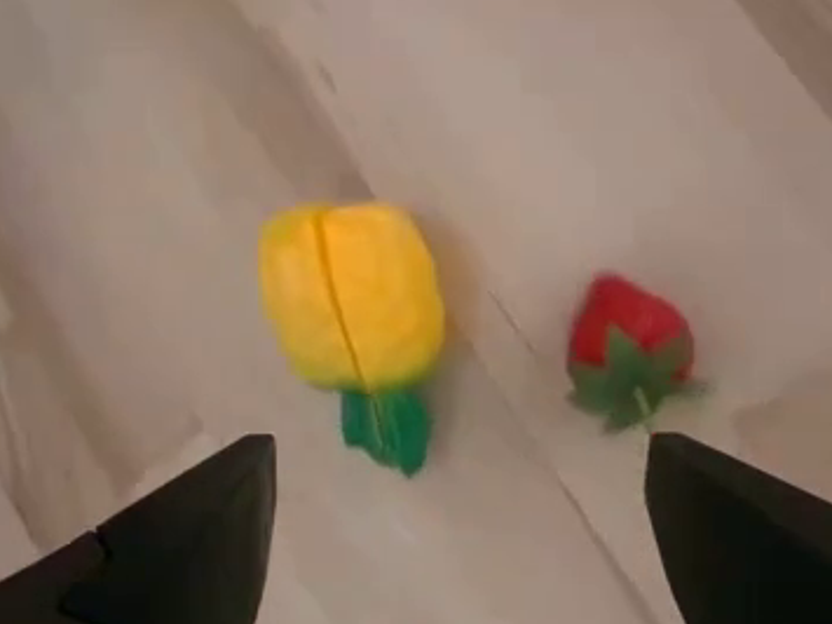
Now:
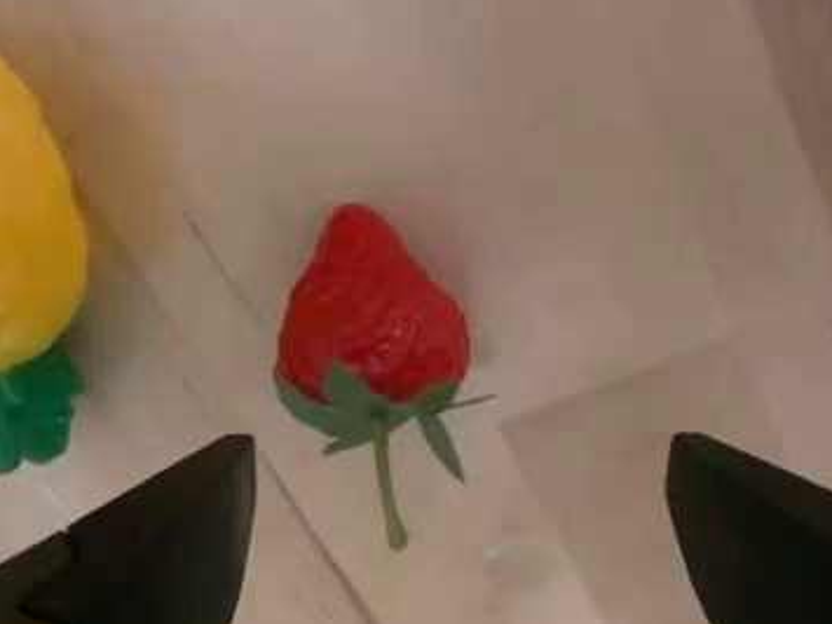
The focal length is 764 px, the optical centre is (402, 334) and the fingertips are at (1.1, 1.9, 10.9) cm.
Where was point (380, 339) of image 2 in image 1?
[635, 318]
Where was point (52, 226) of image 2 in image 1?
[430, 295]
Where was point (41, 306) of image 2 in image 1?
[425, 335]
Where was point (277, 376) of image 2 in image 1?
[571, 362]
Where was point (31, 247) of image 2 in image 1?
[421, 301]
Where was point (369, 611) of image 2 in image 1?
[647, 607]
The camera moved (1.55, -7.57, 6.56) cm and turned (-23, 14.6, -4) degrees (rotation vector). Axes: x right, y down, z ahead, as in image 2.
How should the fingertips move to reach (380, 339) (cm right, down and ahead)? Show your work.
In image 1: (635, 318)
Lens distortion: small
Without the rotation = (635, 318) rotated by (23, -14.6, 4) degrees = (454, 9)
Shift in y = 9 − 339 = -330 px
Pixels from centre = 9 − 334 = -325 px
Depth = (focal length × move down − pixels from centre × move ahead) / shift = (764 × (-7.57) − (-325) × 6.56) / (-330) = (-5783.48 − (-2132)) / (-330) = -3651.48 / (-330) = 11.1 cm
Right of the camera = (x − centre x) × depth / focal length = (380 − 402) × 11.1 / 764 = -0.3 cm
Down from the camera = (y − centre y) × depth / focal length = (339 − 334) × 11.1 / 764 = 0.1 cm
Offset = (right, down, depth) − fingertips = (-0.3, 0.1, 11.1) − (1.1, 1.9, 10.9) = (-1.4, -1.8, 0.2) cm
Between the fingers? maybe
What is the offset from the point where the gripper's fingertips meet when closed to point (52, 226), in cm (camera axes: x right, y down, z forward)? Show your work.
In image 1: (430, 295)
Lens distortion: small
Without the rotation = (430, 295) rotated by (23, -14.6, 4) degrees = (237, -49)
Shift in y = -49 − 226 = -275 px
Pixels from centre = -49 − 334 = -383 px
Depth = (focal length × move down − pixels from centre × move ahead) / shift = (764 × (-7.57) − (-383) × 6.56) / (-275) = (-5783.48 − (-2512.48)) / (-275) = -3271 / (-275) = 11.9 cm
Right of the camera = (x − centre x) × depth / focal length = (52 − 402) × 11.9 / 764 = -5.5 cm
Down from the camera = (y − centre y) × depth / focal length = (226 − 334) × 11.9 / 764 = -1.7 cm
Offset = (right, down, depth) − fingertips = (-5.5, -1.7, 11.9) − (1.1, 1.9, 10.9) = (-6.6, -3.6, 1.0) cm
Between the fingers? no
